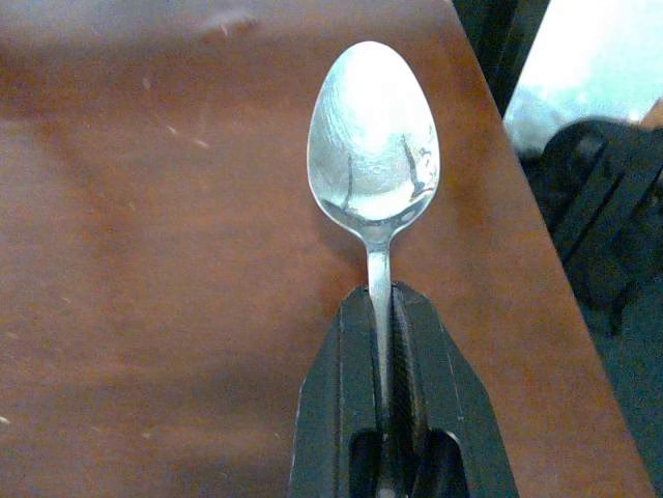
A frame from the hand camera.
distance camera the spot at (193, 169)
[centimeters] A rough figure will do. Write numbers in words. Sixteen centimetres
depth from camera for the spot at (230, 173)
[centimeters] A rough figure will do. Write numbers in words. Sixteen centimetres
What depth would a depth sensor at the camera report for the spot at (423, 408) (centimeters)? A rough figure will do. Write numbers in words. Seven centimetres
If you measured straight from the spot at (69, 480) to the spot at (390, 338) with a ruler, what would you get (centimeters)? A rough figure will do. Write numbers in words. Ten centimetres
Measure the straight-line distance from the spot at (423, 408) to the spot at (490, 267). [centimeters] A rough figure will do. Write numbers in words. Seven centimetres
